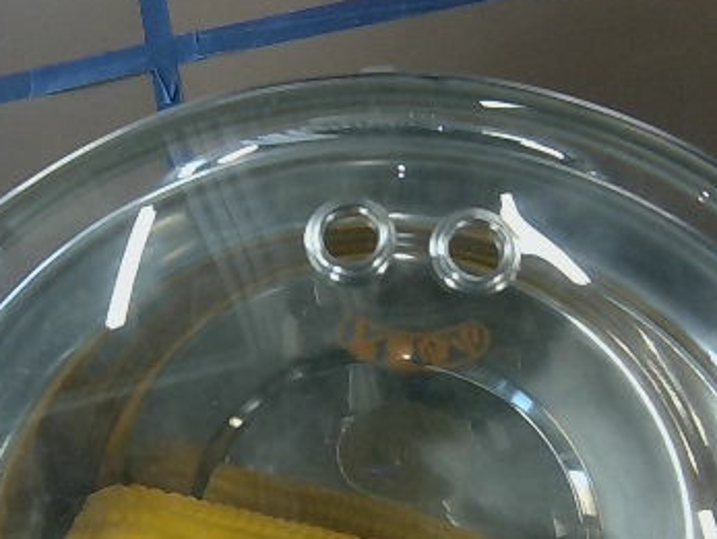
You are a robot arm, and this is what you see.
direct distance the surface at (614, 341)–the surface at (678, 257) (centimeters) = 5
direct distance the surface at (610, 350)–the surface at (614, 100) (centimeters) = 11
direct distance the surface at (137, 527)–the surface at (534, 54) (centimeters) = 21
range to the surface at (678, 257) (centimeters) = 22
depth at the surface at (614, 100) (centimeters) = 34
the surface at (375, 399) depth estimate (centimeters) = 29
